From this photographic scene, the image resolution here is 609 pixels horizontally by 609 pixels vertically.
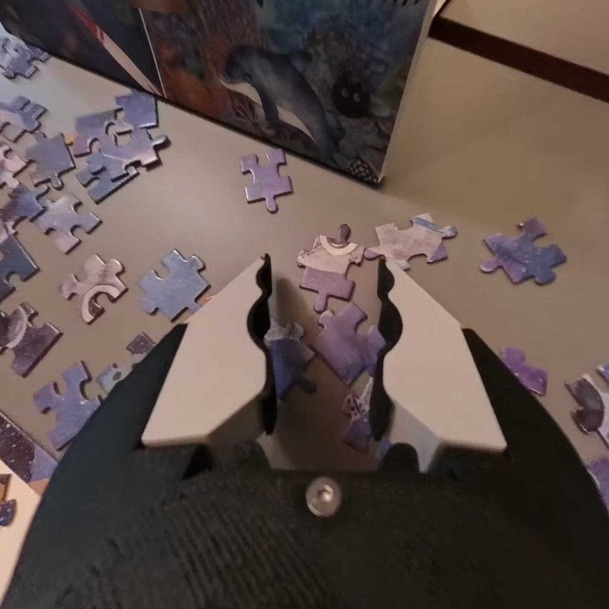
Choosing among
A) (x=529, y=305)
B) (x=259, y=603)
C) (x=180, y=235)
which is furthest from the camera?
(x=180, y=235)

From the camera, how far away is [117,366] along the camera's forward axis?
0.535ft

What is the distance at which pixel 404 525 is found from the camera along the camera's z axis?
0.156 ft

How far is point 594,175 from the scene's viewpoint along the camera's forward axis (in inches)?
5.87

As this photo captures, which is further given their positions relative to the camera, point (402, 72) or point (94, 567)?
point (402, 72)

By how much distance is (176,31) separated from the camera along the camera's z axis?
15.7cm

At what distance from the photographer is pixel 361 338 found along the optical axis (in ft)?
0.487

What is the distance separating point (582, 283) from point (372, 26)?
15.0 centimetres

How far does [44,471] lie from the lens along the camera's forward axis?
0.156 metres

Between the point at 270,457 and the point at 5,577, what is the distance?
122 mm

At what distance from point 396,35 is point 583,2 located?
0.189m

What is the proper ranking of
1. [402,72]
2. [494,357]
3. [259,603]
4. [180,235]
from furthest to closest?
[180,235], [402,72], [494,357], [259,603]

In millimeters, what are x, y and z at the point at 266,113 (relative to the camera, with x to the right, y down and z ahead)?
(-21, -108, 166)

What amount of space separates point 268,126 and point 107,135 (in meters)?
0.109

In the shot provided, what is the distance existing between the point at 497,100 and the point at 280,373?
203 millimetres

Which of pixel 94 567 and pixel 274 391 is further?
pixel 274 391

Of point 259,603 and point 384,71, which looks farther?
point 384,71

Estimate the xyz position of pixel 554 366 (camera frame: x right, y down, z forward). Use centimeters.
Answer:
(11.5, 2.8, 13.3)

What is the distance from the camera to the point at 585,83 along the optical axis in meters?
0.162

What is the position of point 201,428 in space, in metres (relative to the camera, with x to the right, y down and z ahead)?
(-0.021, 0.026, 0.067)

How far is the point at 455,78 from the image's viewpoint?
6.89 inches

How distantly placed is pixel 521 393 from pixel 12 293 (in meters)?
0.241

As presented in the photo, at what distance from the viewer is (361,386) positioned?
0.472ft
